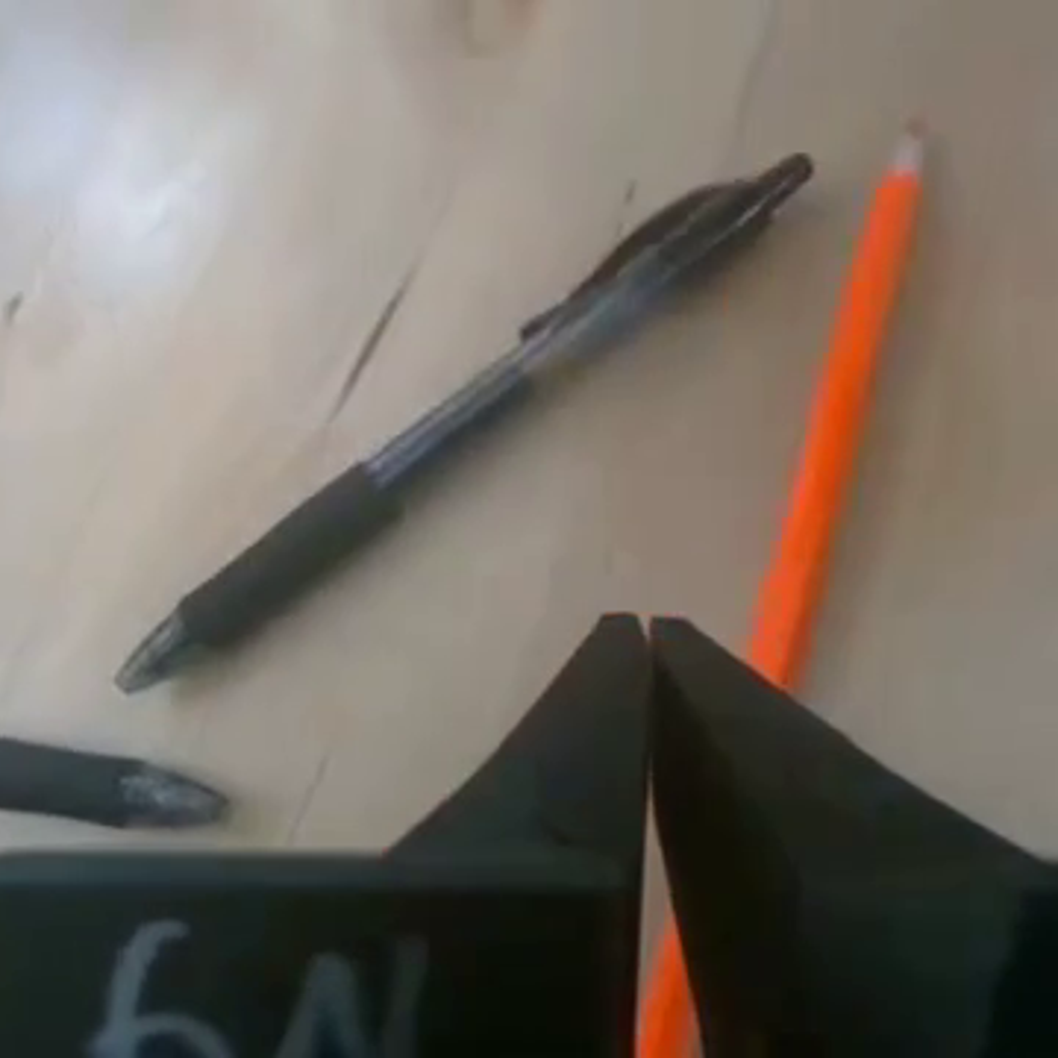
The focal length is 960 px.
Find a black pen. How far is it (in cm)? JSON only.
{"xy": [706, 224], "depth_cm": 16.1}
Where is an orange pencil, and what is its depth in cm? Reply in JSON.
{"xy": [836, 415], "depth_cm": 14.4}
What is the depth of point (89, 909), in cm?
3.5
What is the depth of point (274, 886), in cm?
3.5
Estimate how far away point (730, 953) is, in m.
0.071
